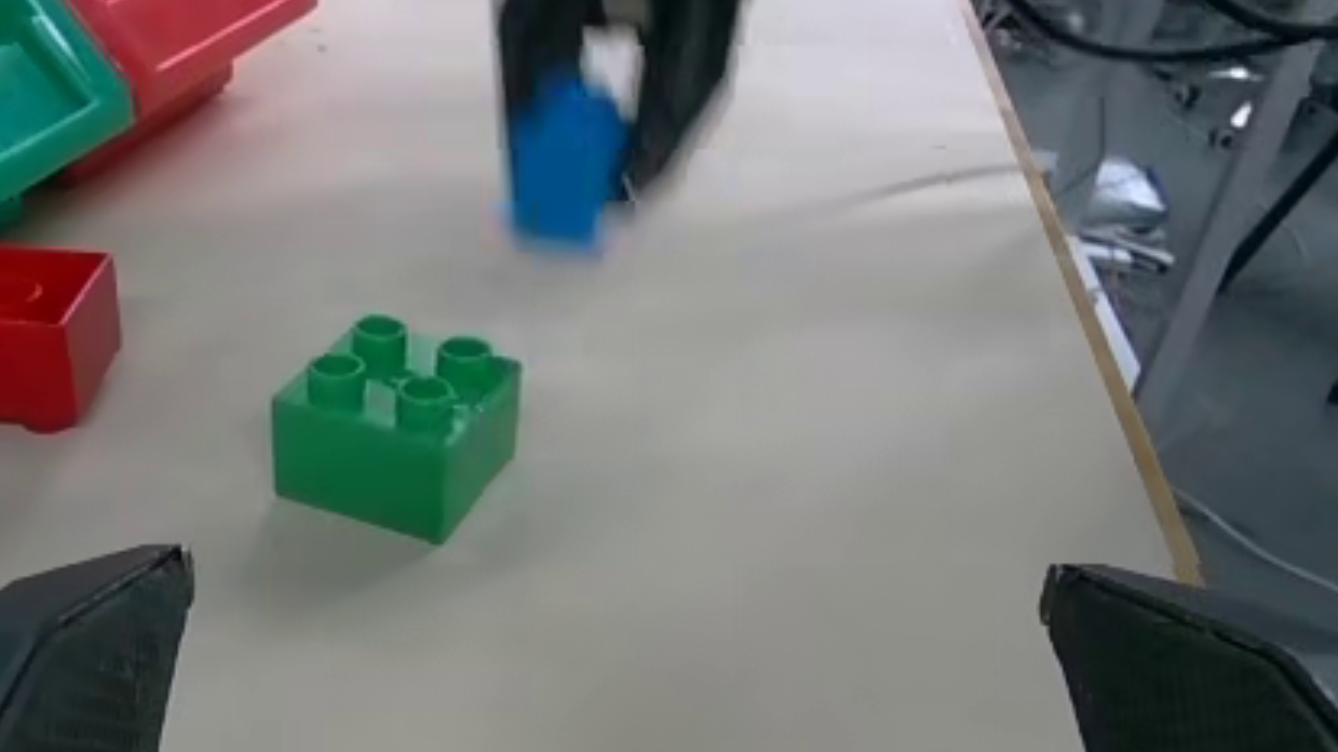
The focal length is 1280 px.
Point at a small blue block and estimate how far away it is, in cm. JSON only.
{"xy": [571, 131], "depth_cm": 26.6}
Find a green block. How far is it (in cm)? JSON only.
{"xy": [396, 423], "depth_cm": 20.8}
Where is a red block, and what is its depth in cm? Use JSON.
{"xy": [1, 332], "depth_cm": 21.8}
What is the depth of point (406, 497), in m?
0.211
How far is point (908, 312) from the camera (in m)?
0.300
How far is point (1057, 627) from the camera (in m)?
0.102
